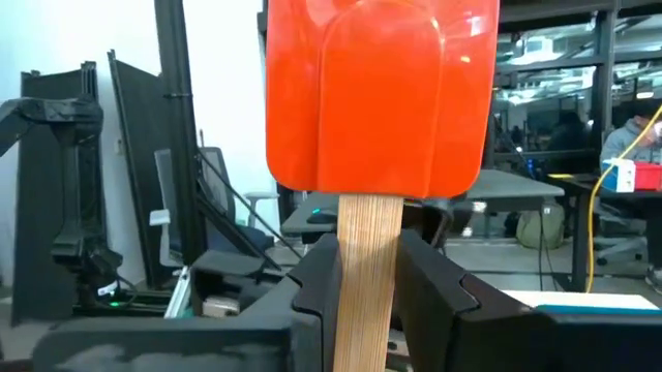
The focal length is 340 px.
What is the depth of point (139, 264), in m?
2.39
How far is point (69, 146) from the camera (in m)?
0.61
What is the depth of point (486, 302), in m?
0.06
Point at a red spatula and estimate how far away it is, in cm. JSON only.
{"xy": [380, 63], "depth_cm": 8.5}
